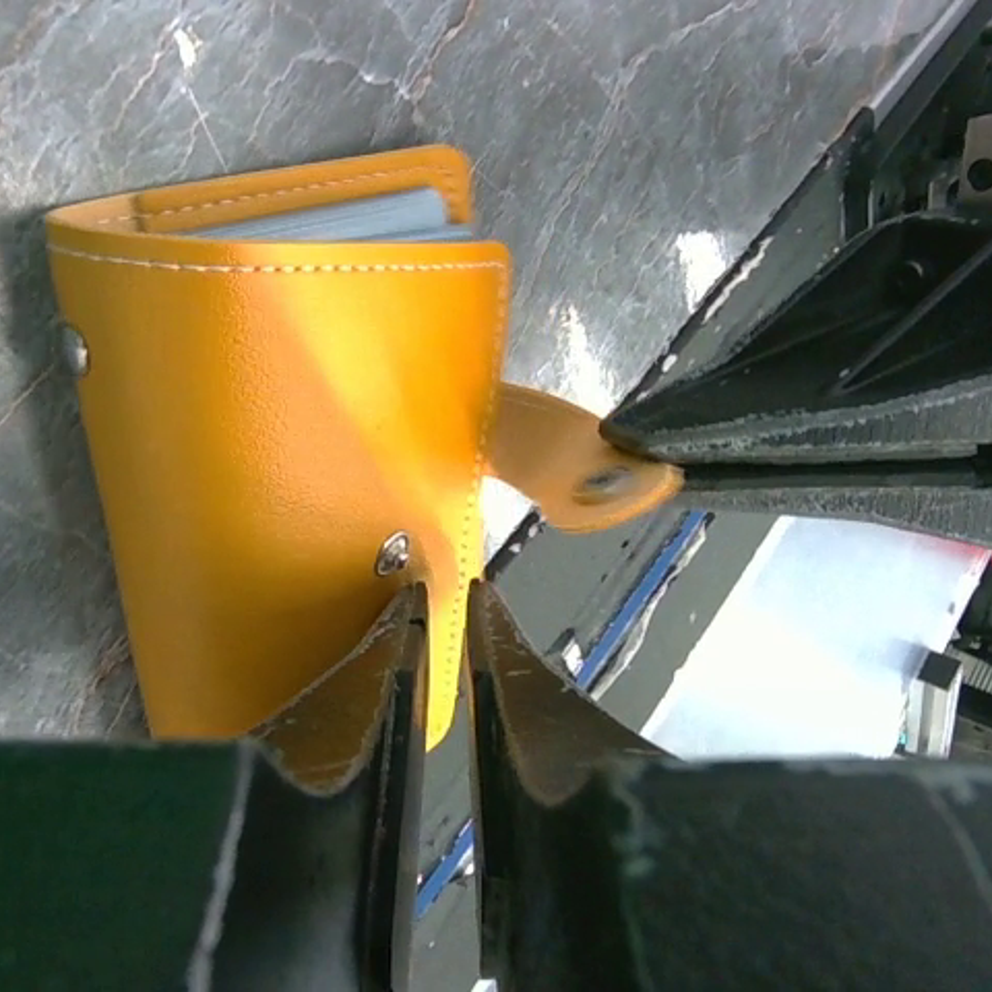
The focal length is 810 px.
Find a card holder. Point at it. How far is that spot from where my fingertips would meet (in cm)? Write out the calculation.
Where the fingertips would meet: at (443, 605), depth: about 14.9 cm
Card holder: at (292, 401), depth: about 10.9 cm
Ahead = object depth - fingertip depth = 10.9 - 14.9 = -4.0 cm
Right of the fingertips: about -2.0 cm
Down from the fingertips: about -3.3 cm
Distance = sqrt(ahead^2 + right^2 + down^2) = sqrt((-4.0)^2 + (-2.0)^2 + (-3.3)^2) = 5.6 cm
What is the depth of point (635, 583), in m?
0.253
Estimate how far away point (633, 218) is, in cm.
19.9
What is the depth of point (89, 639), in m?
0.126
